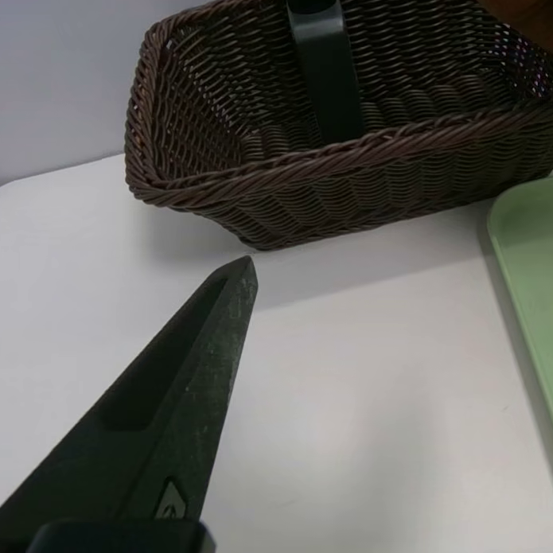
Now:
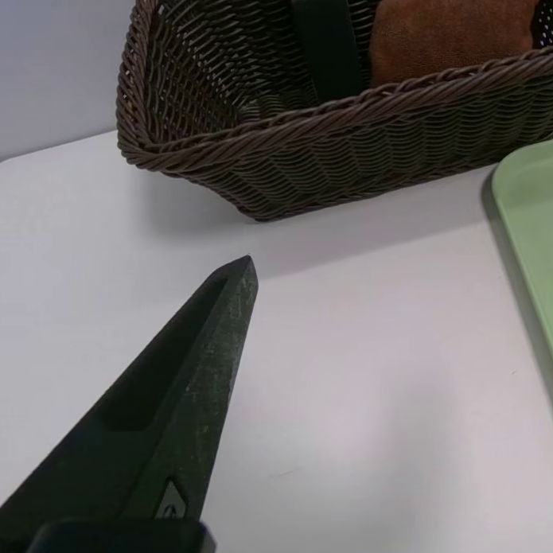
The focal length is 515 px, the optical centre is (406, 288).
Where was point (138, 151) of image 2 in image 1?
[145, 187]
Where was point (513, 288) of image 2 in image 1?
[506, 323]
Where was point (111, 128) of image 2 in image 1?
[116, 154]
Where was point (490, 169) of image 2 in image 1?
[485, 206]
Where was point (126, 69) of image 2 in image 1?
[134, 104]
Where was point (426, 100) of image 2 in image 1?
[425, 144]
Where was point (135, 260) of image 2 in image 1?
[137, 286]
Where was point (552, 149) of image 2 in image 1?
[546, 187]
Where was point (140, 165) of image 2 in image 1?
[148, 200]
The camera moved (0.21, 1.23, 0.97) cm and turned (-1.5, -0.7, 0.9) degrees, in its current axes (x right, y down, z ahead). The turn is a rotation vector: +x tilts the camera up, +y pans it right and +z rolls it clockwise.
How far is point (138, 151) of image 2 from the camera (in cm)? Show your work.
In image 1: (145, 187)
Lens distortion: small
Without the rotation = (145, 187) rotated by (1.5, 0.7, -0.9) degrees = (150, 178)
Shift in y = 178 − 151 = 27 px
Pixels from centre = 178 − 288 = -110 px
Depth = (focal length × move down − pixels from centre × move ahead) ÷ shift = (515 × 1.23 − (-110) × 0.97) ÷ 27 = (633.45 − (-106.7)) ÷ 27 = 740.15 ÷ 27 = 27.4 cm
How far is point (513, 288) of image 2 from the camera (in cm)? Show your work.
In image 1: (506, 323)
Lens distortion: small
Without the rotation = (506, 323) rotated by (1.5, 0.7, -0.9) degrees = (513, 308)
Shift in y = 308 − 288 = 20 px
Pixels from centre = 308 − 288 = 20 px
Depth = (focal length × move down − pixels from centre × move ahead) ÷ shift = (515 × 1.23 − 20 × 0.97) ÷ 20 = (633.45 − 19.4) ÷ 20 = 614.05 ÷ 20 = 30.7 cm
